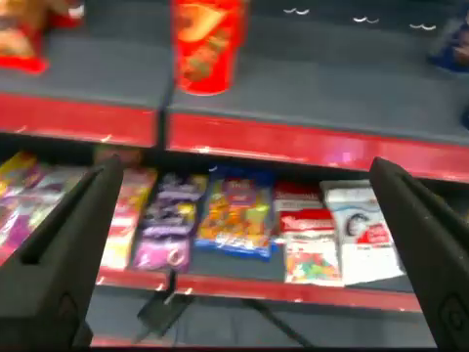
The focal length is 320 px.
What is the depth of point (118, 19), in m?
0.487
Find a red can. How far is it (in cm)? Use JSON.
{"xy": [208, 20], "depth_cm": 31.0}
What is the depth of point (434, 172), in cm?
37.1
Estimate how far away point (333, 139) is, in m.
0.352
